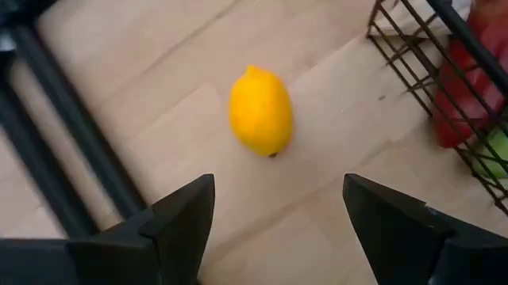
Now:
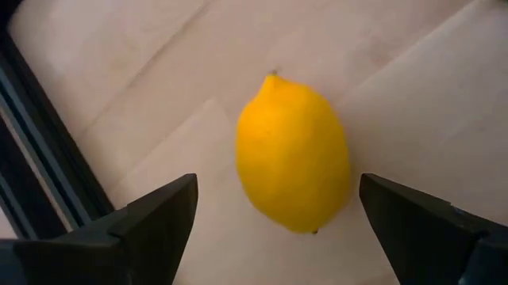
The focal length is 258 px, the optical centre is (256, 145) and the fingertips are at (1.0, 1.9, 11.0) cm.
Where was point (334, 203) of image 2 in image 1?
[284, 139]
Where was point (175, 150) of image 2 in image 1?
[177, 117]
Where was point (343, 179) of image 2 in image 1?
[289, 126]
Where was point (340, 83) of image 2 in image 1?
[288, 75]
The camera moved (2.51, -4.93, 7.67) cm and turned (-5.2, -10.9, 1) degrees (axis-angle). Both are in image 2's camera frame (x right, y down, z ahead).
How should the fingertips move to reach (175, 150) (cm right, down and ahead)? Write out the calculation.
Same point in image 1: (177, 117)
Lens distortion: small
Corrected for the turn = (177, 117) rotated by (5.2, 10.9, -1) degrees = (227, 95)
Shift in y = 95 - 150 = -55 px
Pixels from centre = 95 - 145 = -50 px
Depth = (focal length · move down - pixels from centre · move ahead) / shift = (258 · (-4.93) - (-50) · 7.67) / (-55) = (-1271.94 - (-383.5)) / (-55) = -888.44 / (-55) = 16.2 cm
Right of the camera = (x - centre x) · depth / focal length = (175 - 256) · 16.2 / 258 = -5.1 cm
Down from the camera = (y - centre y) · depth / focal length = (150 - 145) · 16.2 / 258 = 0.3 cm
Offset = (right, down, depth) - fingertips = (-5.1, 0.3, 16.2) - (1.0, 1.9, 11.0) = (-6.1, -1.6, 5.2) cm
Between the fingers? no
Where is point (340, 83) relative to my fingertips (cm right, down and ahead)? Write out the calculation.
Same point in image 1: (288, 75)
Lens distortion: small
Corrected for the turn = (288, 75) rotated by (5.2, 10.9, -1) degrees = (340, 44)
Shift in y = 44 - 83 = -39 px
Pixels from centre = 44 - 145 = -101 px
Depth = (focal length · move down - pixels from centre · move ahead) / shift = (258 · (-4.93) - (-101) · 7.67) / (-39) = (-1271.94 - (-774.67)) / (-39) = -497.27 / (-39) = 12.8 cm
Right of the camera = (x - centre x) · depth / focal length = (340 - 256) · 12.8 / 258 = 4.2 cm
Down from the camera = (y - centre y) · depth / focal length = (83 - 145) · 12.8 / 258 = -3.1 cm
Offset = (right, down, depth) - fingertips = (4.2, -3.1, 12.8) - (1.0, 1.9, 11.0) = (3.2, -5.0, 1.8) cm
Between the fingers? no
